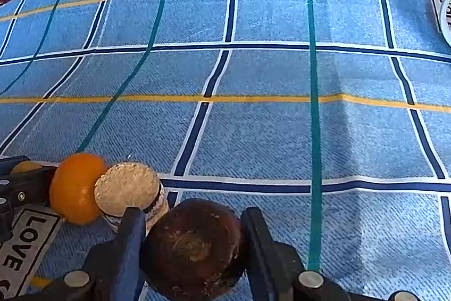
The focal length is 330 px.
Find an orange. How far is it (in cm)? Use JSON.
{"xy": [72, 187], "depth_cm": 16.1}
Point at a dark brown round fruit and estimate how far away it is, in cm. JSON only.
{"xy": [193, 252], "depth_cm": 9.9}
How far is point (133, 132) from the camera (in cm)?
22.9
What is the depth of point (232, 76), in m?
0.26
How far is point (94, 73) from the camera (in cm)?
30.4
